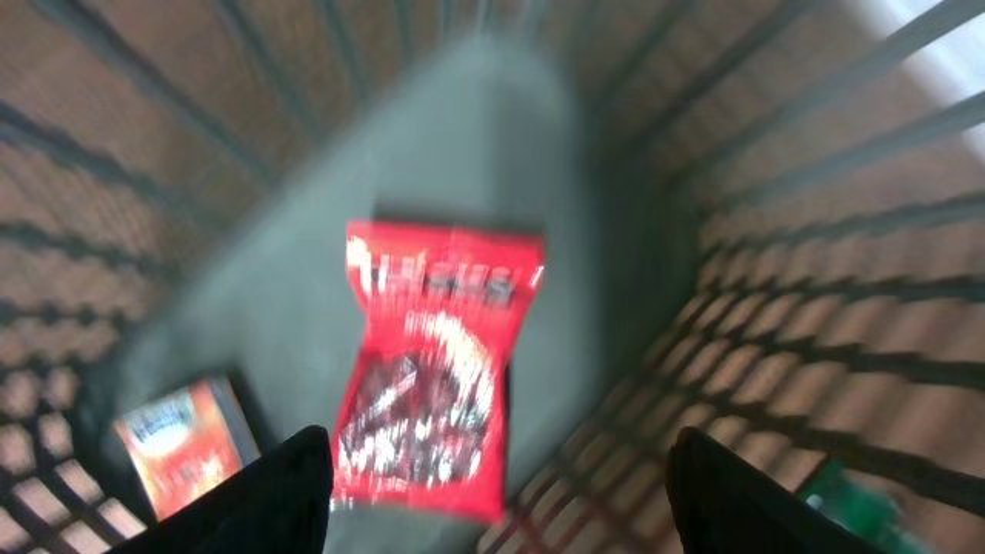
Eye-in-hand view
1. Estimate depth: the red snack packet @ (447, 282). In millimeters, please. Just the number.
335
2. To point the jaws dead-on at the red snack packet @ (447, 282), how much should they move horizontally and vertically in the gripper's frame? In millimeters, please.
left by 33, down by 78
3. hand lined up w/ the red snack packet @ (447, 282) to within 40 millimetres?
no
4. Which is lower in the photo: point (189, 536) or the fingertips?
point (189, 536)
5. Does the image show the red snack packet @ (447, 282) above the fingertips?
yes
